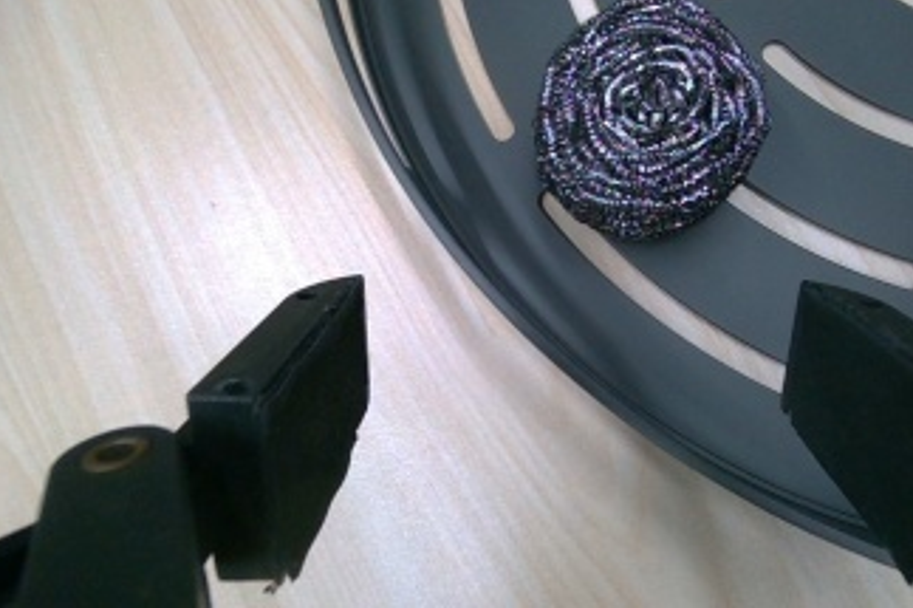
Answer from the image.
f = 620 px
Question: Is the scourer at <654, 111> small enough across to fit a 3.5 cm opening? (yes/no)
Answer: no

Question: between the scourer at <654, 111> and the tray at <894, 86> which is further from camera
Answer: the tray

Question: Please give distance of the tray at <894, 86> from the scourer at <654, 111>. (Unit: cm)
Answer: approx. 9 cm

